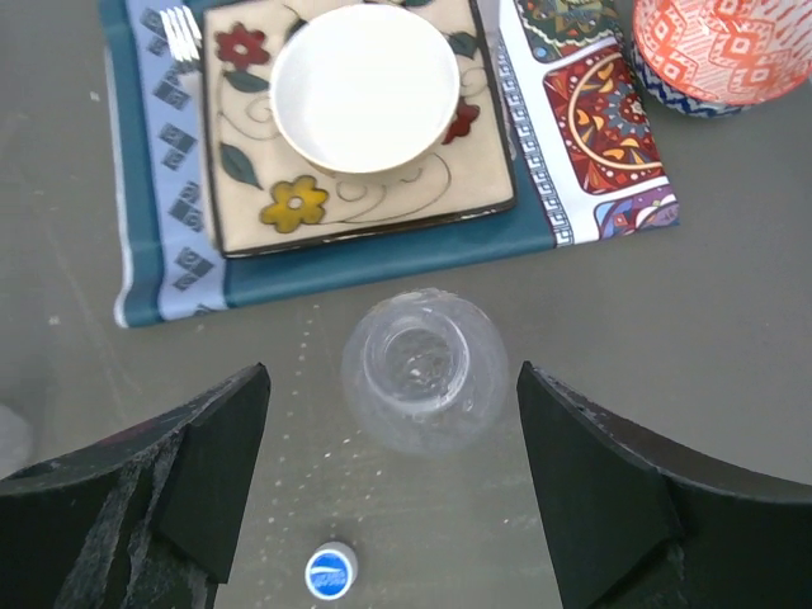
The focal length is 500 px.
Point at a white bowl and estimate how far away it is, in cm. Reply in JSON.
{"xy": [364, 81], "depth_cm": 32.1}
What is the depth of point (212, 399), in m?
0.11
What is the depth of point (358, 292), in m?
0.35
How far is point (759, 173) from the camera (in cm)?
35.2
